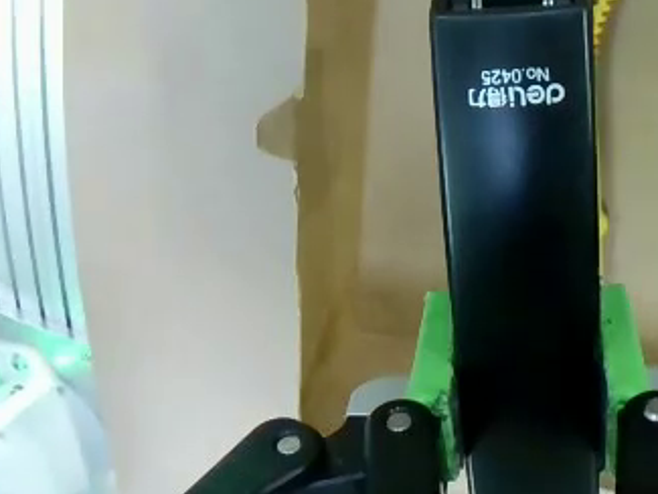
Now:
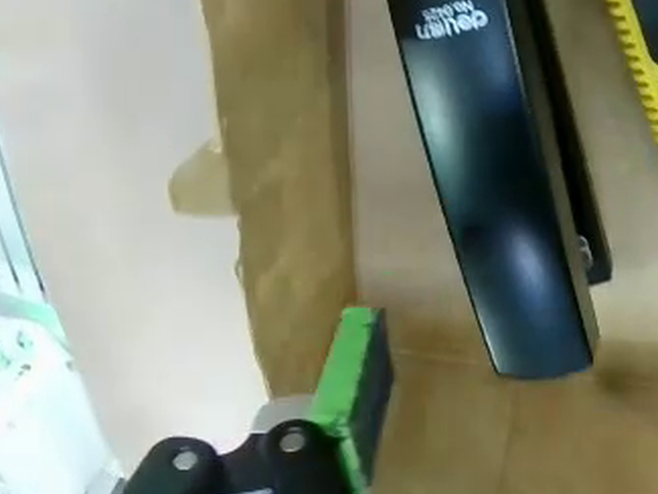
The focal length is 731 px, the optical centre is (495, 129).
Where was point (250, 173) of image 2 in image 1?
[308, 125]
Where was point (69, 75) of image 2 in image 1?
[140, 85]
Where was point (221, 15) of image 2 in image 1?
[309, 9]
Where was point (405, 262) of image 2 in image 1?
[396, 251]
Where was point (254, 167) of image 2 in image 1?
[311, 122]
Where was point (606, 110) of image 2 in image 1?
hidden
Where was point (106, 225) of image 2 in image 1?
[147, 216]
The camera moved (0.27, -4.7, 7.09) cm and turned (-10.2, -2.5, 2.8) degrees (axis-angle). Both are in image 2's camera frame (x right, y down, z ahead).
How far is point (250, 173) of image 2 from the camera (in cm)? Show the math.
Same point in image 1: (308, 125)
Lens distortion: too large to triangulate
Estimated depth ≈ 14.7 cm
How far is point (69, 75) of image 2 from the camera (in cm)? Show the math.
Same point in image 1: (140, 85)
Lens distortion: too large to triangulate
Estimated depth ≈ 22.8 cm
